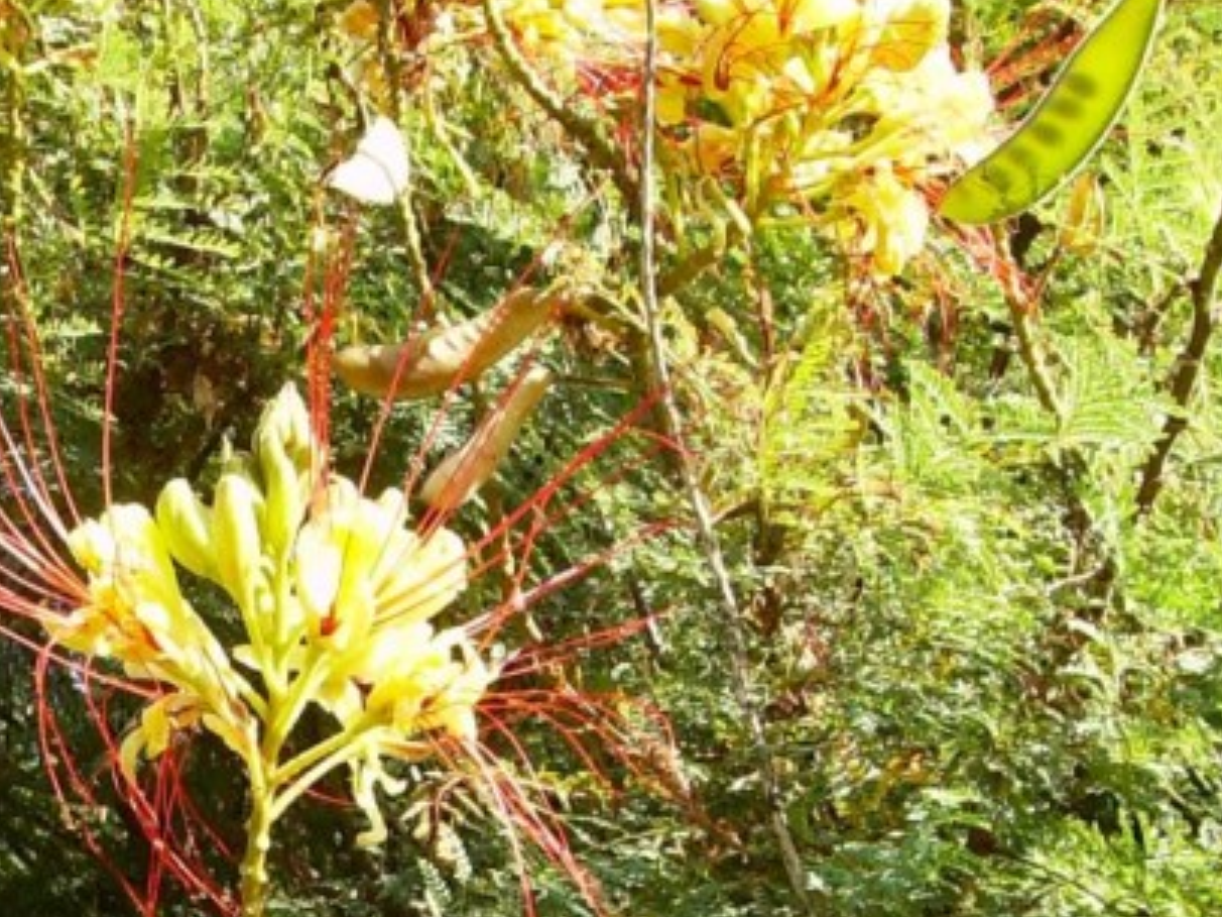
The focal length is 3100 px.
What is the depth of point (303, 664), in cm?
78.8
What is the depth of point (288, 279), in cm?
106.8
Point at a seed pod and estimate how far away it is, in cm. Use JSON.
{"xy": [1063, 116], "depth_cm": 84.4}
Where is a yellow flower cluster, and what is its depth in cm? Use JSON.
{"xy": [291, 612], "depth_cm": 77.8}
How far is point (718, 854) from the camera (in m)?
0.991
